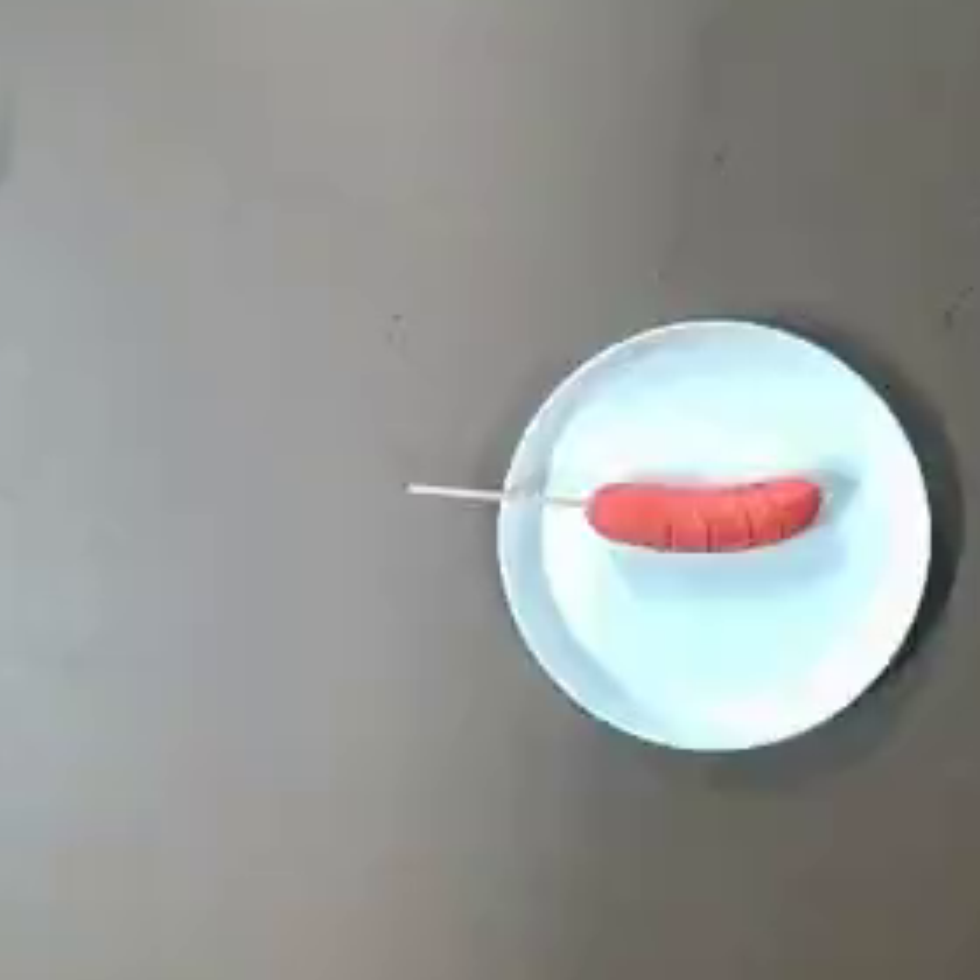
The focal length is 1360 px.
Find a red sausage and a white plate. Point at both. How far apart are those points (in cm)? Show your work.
Red sausage: at (652, 516), depth ≈ 56.6 cm
White plate: at (691, 652), depth ≈ 60.1 cm
Gap across the image ≈ 6.1 cm
Depth gap = 60.1 - 56.6 = 3.5 cm
Straight-line distance = sqrt(gap across the image^2 + depth gap^2) = sqrt(6.1^2 + 3.5^2) = 7.0 cm
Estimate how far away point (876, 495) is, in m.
0.584
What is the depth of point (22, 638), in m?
0.616
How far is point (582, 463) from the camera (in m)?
0.591
